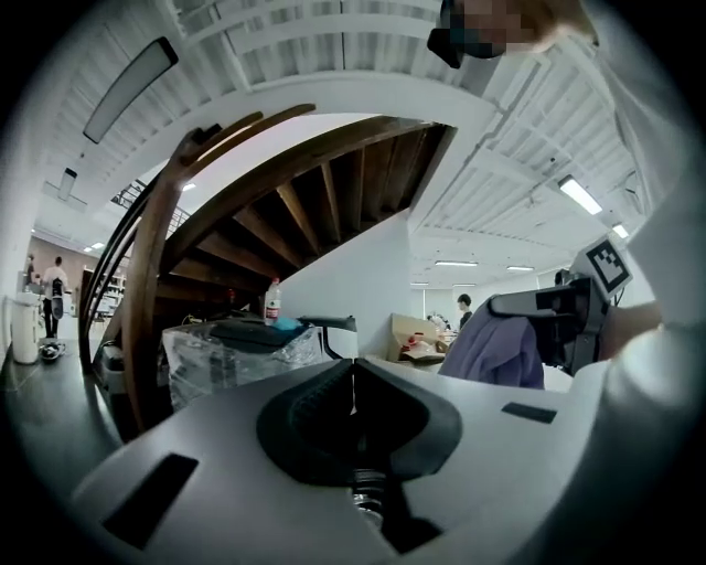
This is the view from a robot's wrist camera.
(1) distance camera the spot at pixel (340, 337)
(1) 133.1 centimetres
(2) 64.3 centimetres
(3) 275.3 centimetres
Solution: 1
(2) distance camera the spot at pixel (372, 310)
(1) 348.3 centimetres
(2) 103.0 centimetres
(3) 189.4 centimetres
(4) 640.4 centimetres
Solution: 3
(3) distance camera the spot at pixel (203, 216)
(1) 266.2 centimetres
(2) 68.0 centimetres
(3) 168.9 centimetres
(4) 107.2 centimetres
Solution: 2
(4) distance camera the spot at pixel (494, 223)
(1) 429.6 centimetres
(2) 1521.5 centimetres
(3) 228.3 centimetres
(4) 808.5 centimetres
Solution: 3
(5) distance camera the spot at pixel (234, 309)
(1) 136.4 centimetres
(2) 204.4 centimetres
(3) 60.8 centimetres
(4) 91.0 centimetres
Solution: 1
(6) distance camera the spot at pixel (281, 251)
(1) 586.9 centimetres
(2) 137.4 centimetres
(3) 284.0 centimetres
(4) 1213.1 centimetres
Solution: 2
